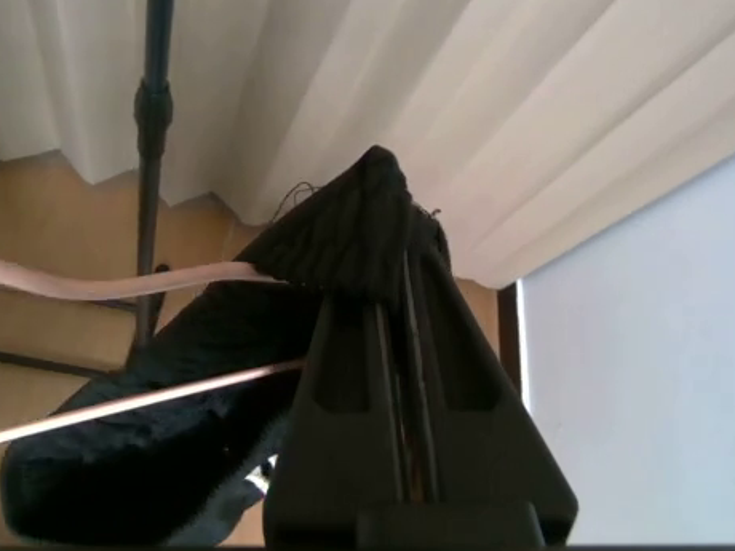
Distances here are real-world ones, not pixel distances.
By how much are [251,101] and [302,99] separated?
10.8cm

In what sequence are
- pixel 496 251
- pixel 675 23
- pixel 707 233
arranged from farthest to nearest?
1. pixel 496 251
2. pixel 707 233
3. pixel 675 23

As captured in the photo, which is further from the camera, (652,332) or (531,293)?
(531,293)

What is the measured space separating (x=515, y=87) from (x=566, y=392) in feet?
2.355

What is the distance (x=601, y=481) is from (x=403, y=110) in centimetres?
85.2

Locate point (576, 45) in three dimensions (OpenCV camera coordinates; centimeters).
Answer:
(32.0, -35.4, 80.4)

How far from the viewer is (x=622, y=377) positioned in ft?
3.599

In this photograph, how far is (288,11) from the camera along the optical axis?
0.836 m

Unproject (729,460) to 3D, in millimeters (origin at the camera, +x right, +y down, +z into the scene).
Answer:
(592, 304, 866)

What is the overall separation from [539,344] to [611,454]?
1.138 ft

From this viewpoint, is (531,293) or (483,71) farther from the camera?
(531,293)

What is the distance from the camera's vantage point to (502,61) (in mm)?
854

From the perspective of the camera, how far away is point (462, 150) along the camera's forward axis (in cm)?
106.4

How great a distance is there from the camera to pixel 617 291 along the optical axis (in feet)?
3.826

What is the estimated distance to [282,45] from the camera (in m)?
0.898

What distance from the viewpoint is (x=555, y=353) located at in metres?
1.296

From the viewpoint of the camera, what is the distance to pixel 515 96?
91.9cm

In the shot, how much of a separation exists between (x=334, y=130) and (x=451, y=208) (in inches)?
13.73

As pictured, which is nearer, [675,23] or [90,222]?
[675,23]

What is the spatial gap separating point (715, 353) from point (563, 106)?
51.8 centimetres

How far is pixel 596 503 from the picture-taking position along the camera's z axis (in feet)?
3.571

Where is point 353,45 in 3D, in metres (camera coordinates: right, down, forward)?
(-0.024, -0.394, 0.885)

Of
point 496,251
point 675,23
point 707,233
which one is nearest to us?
point 675,23
